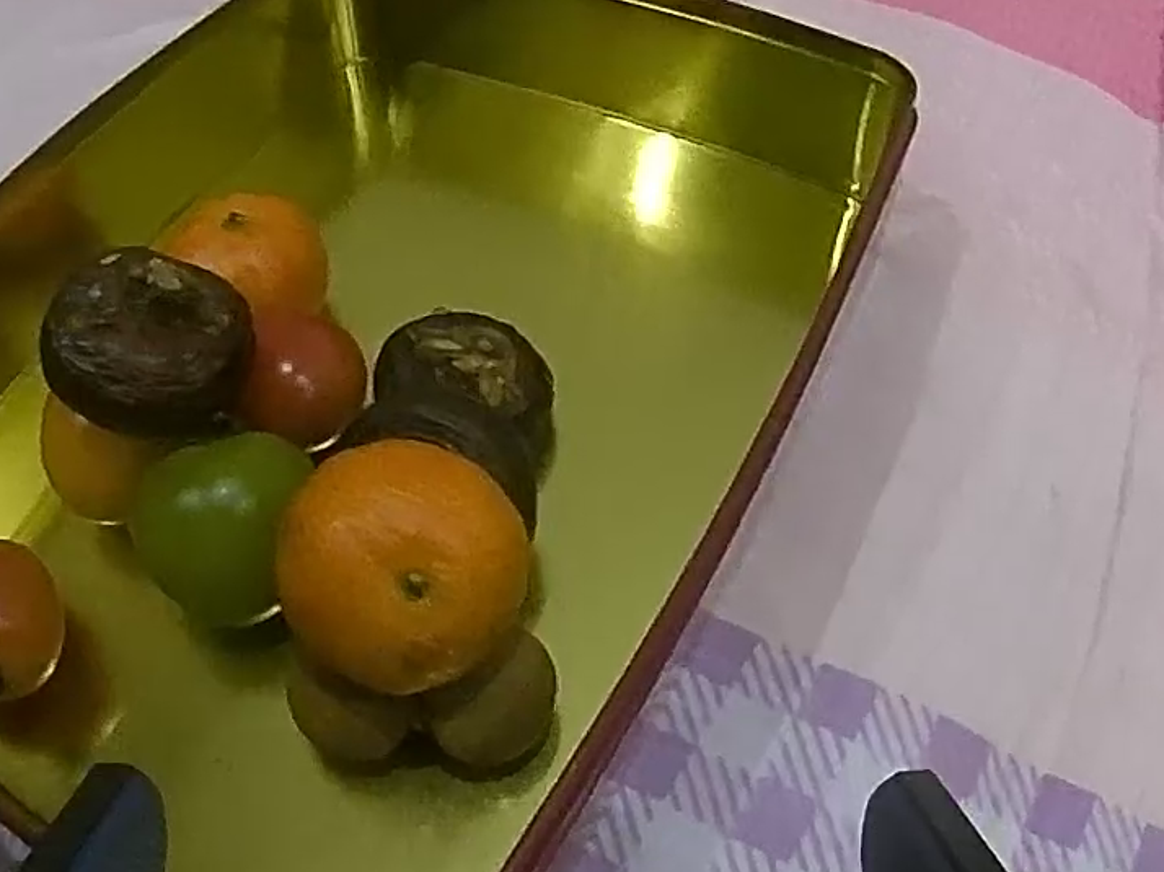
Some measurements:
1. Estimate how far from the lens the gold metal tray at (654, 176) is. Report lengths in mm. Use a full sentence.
The gold metal tray at (654, 176) sits 260 mm from the camera.
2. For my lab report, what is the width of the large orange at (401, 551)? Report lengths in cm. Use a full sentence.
The real width of the large orange at (401, 551) is roughly 3.8 cm.
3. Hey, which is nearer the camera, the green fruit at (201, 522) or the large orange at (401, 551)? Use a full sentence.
Of the green fruit at (201, 522) and the large orange at (401, 551), nearest the camera position is the large orange.
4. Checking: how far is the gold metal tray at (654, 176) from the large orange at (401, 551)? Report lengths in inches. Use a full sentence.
The distance separating the gold metal tray at (654, 176) and the large orange at (401, 551) is roughly 6.3 in.
